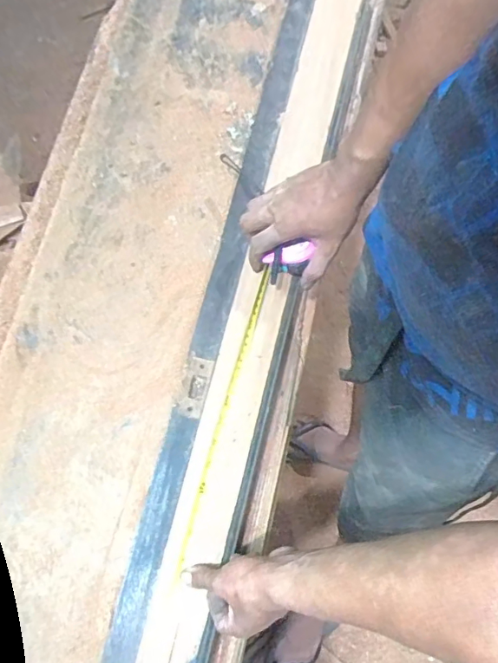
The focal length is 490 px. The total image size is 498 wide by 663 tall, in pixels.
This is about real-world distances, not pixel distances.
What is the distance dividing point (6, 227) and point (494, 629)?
1.00m

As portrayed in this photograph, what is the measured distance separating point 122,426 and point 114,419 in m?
0.01

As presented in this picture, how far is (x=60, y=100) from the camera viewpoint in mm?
1944

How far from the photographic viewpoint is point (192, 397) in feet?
1.93

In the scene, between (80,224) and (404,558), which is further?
(80,224)

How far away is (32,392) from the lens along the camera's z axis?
643 mm

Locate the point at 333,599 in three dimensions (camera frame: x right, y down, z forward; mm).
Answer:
(66, 209, 352)

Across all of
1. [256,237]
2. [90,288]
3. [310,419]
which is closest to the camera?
[256,237]

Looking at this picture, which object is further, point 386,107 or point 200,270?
point 200,270

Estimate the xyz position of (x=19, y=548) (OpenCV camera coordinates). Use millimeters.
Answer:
(-271, 259, 570)

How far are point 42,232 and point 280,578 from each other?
1.875 ft

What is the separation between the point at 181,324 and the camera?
0.67 meters

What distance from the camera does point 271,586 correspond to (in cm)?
40.7

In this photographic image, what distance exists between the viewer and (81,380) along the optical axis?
2.110 ft

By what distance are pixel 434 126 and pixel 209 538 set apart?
1.424 feet

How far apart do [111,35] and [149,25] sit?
2.49 inches

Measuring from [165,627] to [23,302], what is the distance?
0.45m

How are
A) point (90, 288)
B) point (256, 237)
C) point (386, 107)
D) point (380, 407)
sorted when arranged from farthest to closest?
point (90, 288) → point (256, 237) → point (380, 407) → point (386, 107)

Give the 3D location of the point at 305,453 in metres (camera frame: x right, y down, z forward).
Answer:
(0.144, 0.312, 1.204)

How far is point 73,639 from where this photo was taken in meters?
0.53

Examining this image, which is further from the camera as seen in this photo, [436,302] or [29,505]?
[29,505]

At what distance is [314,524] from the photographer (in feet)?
3.74

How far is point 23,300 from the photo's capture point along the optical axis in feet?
2.27
